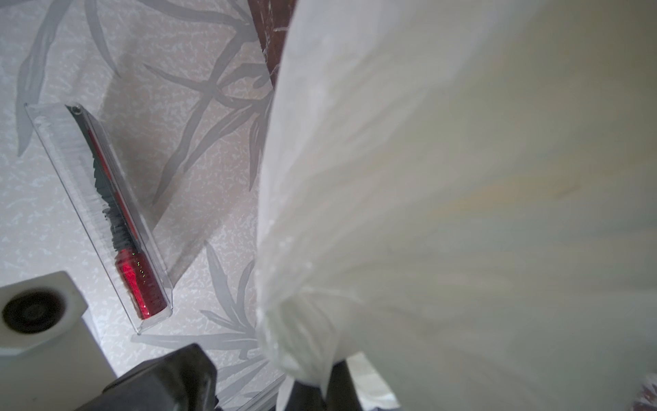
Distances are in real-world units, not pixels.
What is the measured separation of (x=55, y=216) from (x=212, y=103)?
34.3 centimetres

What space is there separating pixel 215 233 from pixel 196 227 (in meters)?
0.042

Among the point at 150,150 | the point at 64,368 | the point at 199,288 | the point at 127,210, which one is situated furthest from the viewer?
the point at 199,288

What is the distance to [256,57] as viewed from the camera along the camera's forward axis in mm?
545

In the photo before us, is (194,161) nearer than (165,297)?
No

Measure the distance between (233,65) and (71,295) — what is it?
52.7 centimetres

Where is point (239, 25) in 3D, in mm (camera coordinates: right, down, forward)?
(-185, -382, 521)

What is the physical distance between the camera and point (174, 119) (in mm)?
482

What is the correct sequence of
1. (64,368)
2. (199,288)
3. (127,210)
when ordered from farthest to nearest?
(199,288) > (127,210) > (64,368)

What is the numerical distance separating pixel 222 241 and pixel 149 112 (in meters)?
0.289

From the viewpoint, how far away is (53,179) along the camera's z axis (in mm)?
404

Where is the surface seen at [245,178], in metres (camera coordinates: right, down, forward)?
(-0.186, -0.065, 0.563)

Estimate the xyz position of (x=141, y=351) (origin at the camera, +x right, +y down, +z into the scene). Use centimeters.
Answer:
(-38.7, 29.1, 49.6)

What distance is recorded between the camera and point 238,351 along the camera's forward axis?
605 millimetres

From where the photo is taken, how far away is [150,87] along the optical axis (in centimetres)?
45.7

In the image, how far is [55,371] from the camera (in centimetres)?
11.7

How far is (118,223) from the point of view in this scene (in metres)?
0.386

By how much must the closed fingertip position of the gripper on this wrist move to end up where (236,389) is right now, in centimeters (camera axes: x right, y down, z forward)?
(-22.6, 40.5, 52.0)

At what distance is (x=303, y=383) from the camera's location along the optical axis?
6.6 cm

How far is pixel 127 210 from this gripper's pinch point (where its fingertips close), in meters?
0.432

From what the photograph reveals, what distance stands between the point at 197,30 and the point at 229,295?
1.834ft

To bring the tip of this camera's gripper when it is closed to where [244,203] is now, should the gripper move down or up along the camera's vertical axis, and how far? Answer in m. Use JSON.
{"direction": "up", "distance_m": 0.058}

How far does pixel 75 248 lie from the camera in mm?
427

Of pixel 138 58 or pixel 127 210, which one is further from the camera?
pixel 138 58

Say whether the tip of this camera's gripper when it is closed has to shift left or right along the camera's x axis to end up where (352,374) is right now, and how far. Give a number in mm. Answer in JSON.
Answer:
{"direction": "right", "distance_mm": 25}

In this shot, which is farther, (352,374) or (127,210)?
(127,210)

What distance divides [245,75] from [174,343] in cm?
59.7
